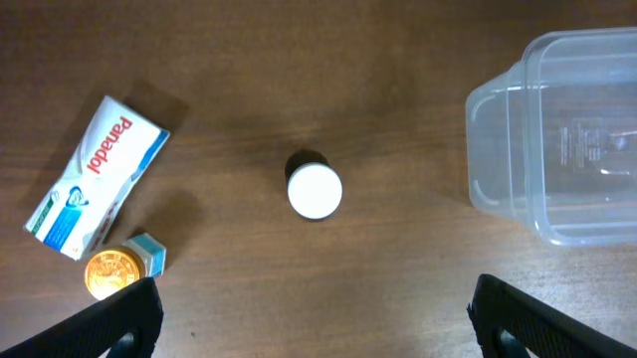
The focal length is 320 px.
Robot self-check: advance 400 millimeters in gripper direction; still short of the container @ [551, 113]? True or false? false
How far must the arm move sideways so the gripper is aligned with the container @ [551, 113]? Roughly is fine. 218 millimeters to the right
